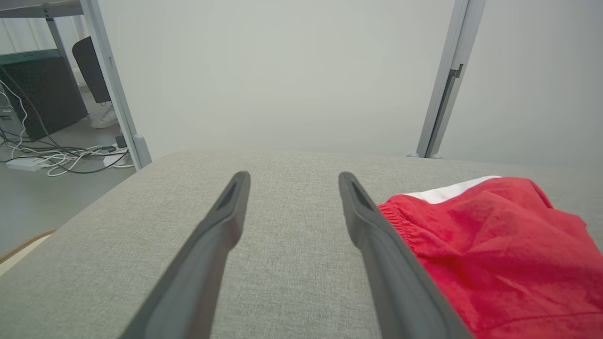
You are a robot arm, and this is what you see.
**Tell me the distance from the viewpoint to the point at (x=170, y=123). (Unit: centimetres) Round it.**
84 cm

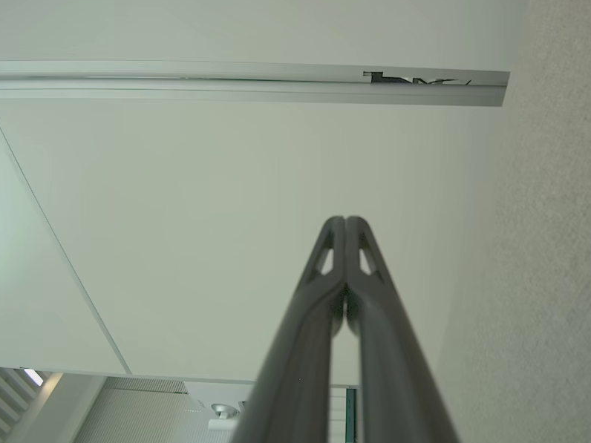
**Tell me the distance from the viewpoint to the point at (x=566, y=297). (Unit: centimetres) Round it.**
22 cm

